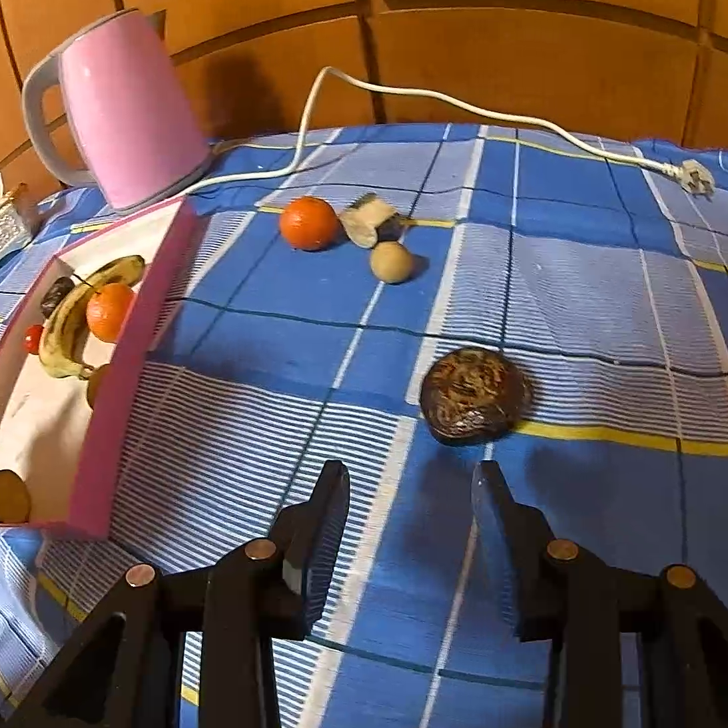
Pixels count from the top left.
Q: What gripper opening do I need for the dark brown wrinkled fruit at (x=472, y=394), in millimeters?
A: 44 mm
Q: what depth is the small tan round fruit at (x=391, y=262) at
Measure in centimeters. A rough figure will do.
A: 23 cm
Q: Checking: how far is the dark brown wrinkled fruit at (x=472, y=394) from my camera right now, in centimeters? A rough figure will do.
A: 16 cm
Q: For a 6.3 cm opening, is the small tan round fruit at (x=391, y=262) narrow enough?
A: yes
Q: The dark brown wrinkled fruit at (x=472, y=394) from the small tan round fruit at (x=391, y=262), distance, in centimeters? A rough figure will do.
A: 11 cm
